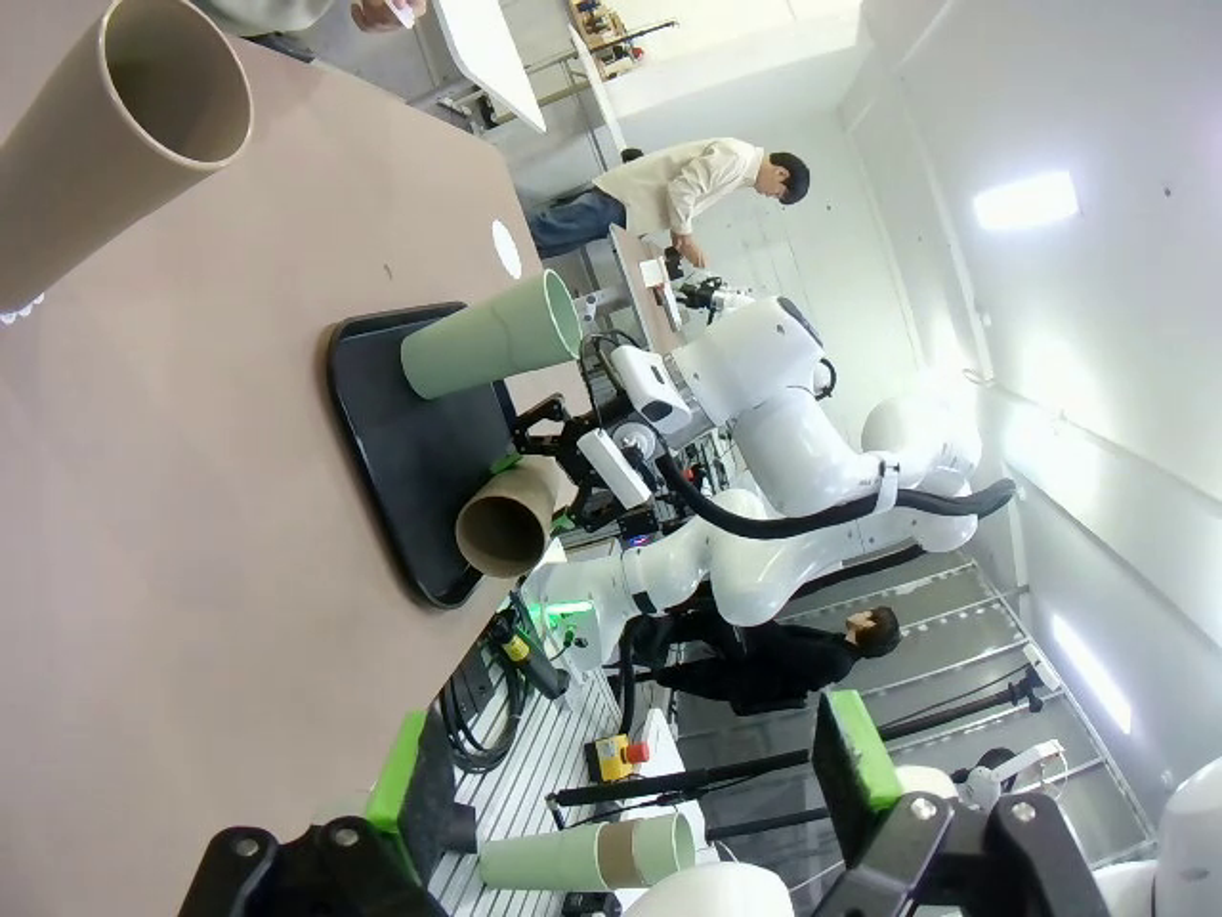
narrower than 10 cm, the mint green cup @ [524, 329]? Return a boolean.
true

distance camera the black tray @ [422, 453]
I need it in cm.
about 62.6 cm

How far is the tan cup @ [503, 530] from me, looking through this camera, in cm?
about 67.5 cm

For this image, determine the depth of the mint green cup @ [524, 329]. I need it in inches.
about 23.0 in

